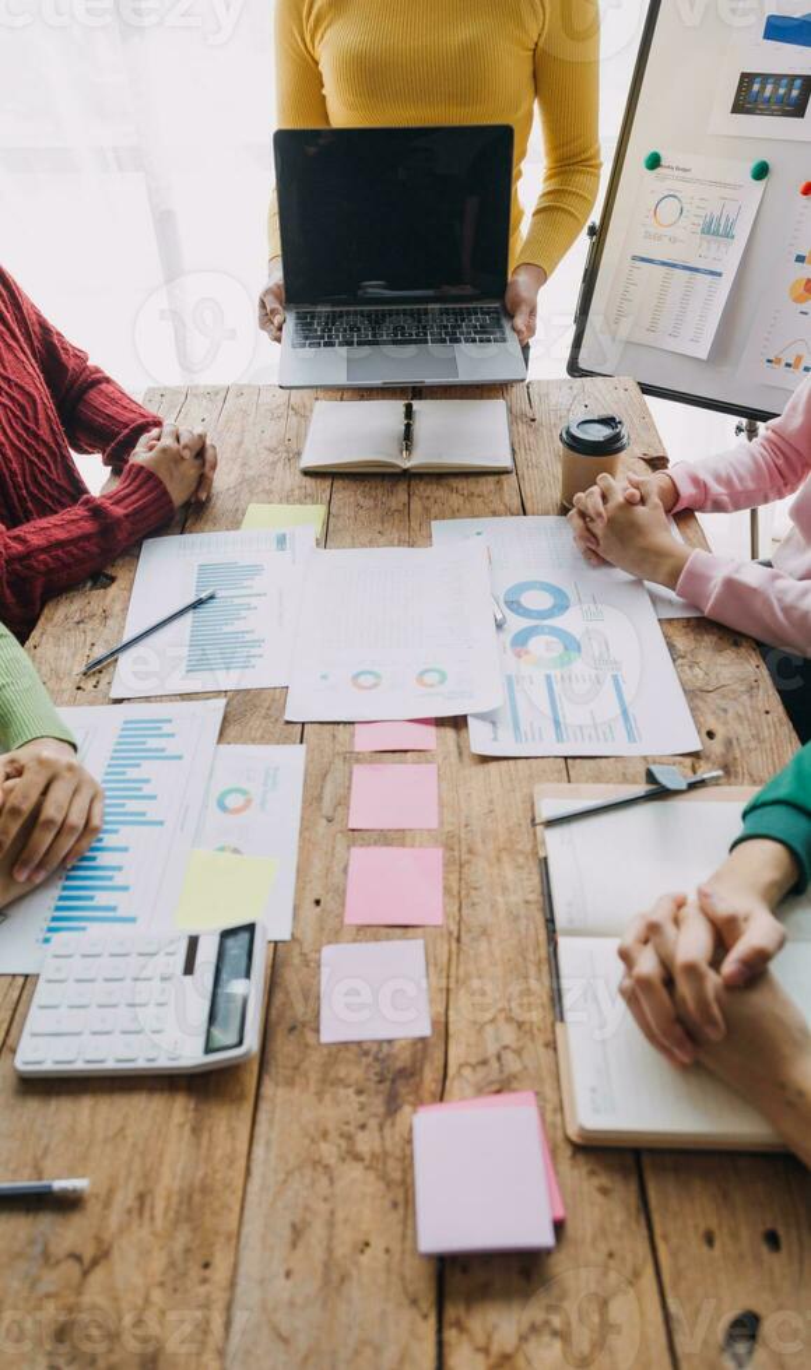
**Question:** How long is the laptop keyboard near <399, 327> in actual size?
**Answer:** 9.3in.

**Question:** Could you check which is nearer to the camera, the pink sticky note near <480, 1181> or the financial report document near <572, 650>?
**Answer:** The pink sticky note.

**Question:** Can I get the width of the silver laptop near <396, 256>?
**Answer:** 11.1in.

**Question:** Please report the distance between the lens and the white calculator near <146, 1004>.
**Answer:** 28.8in.

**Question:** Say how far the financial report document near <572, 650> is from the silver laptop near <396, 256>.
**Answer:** 21.6in.

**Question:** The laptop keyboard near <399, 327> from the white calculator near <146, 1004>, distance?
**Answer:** 33.5in.

